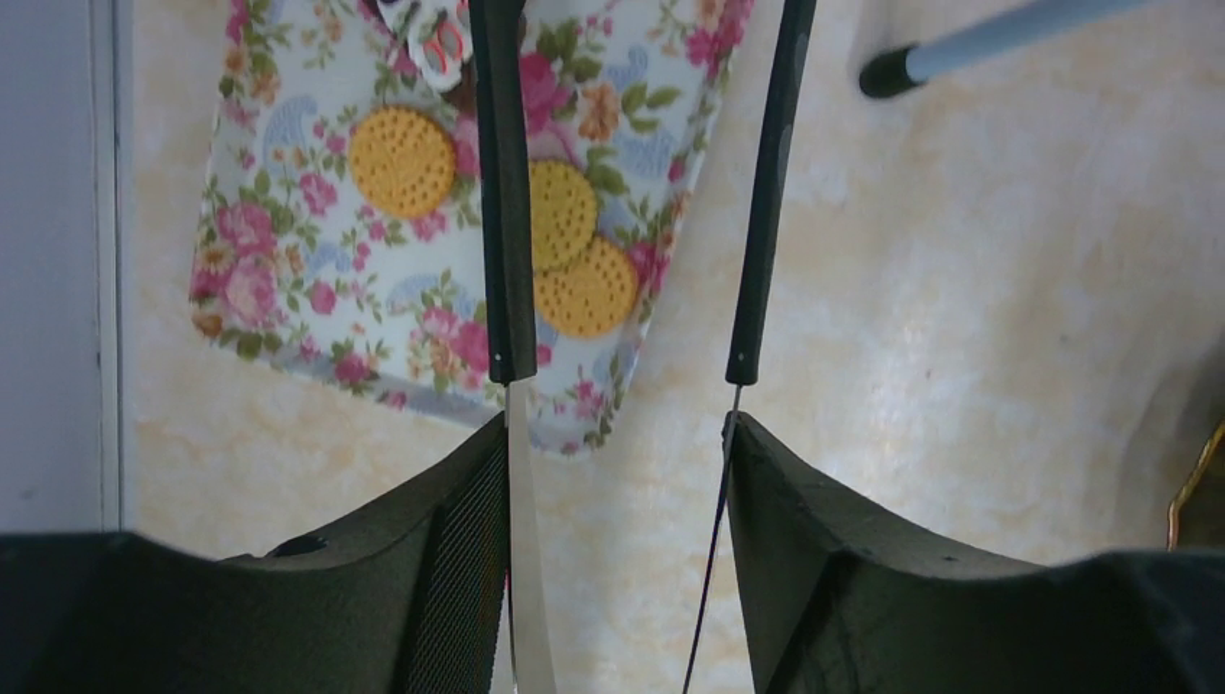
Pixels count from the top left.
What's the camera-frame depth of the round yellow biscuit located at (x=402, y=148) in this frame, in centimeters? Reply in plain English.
The distance from the camera to the round yellow biscuit located at (x=402, y=148) is 27.5 centimeters.
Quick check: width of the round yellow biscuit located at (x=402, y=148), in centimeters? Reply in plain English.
From the image, the width of the round yellow biscuit located at (x=402, y=148) is estimated at 4.8 centimeters.
